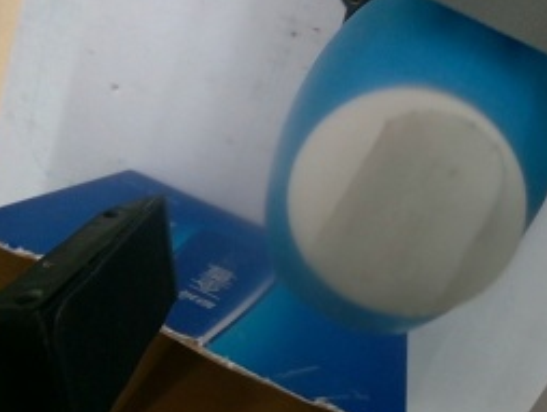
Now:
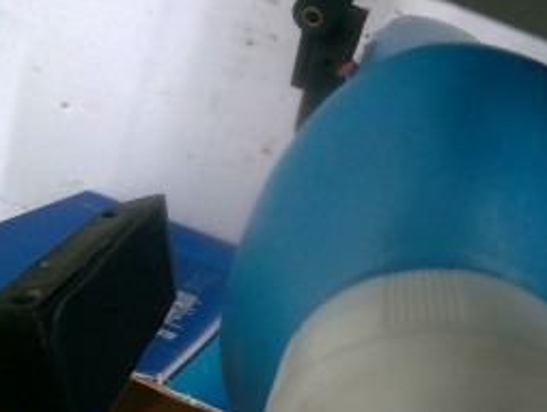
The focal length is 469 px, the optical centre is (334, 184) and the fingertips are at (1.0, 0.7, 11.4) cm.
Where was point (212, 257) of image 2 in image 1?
[244, 239]
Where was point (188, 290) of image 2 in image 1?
[225, 266]
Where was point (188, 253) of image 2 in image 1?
[223, 233]
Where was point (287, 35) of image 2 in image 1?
[329, 27]
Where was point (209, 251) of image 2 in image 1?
[242, 232]
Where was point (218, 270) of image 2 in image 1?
[251, 251]
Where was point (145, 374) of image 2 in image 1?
[186, 336]
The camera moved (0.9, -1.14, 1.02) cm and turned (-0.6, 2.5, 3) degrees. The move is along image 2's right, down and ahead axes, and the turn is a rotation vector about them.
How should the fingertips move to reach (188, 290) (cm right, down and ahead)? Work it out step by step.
Same point in image 1: (225, 266)
Lens distortion: small
Without the rotation = (225, 266) rotated by (0.6, -2.5, -3) degrees = (208, 268)
Parallax in y = 268 - 290 = -22 px
Pixels from centre = 268 - 184 = 84 px
Depth = (focal length × move down - pixels from centre × move ahead) / parallax = (469 × (-1.14) - 84 × 1.02) / (-22) = (-534.66 - 85.68) / (-22) = -620.34 / (-22) = 28.2 cm
Right of the camera = (x - centre x) × depth / focal length = (188 - 334) × 28.2 / 469 = -8.8 cm
Down from the camera = (y - centre y) × depth / focal length = (290 - 184) × 28.2 / 469 = 6.4 cm
Offset = (right, down, depth) - fingertips = (-8.8, 6.4, 28.2) - (1.0, 0.7, 11.4) = (-9.8, 5.7, 16.8) cm
If I closed now, would that point be between the fingertips? no
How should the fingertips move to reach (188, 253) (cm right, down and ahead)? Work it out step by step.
Same point in image 1: (223, 233)
Lens distortion: small
Without the rotation = (223, 233) rotated by (0.6, -2.5, -3) degrees = (204, 235)
Parallax in y = 235 - 253 = -18 px
Pixels from centre = 235 - 184 = 51 px
Depth = (focal length × move down - pixels from centre × move ahead) / parallax = (469 × (-1.14) - 51 × 1.02) / (-18) = (-534.66 - 52.02) / (-18) = -586.68 / (-18) = 32.6 cm
Right of the camera = (x - centre x) × depth / focal length = (188 - 334) × 32.6 / 469 = -10.1 cm
Down from the camera = (y - centre y) × depth / focal length = (253 - 184) × 32.6 / 469 = 4.8 cm
Offset = (right, down, depth) - fingertips = (-10.1, 4.8, 32.6) - (1.0, 0.7, 11.4) = (-11.1, 4.1, 21.2) cm
If I closed now, would that point be between the fingertips? no
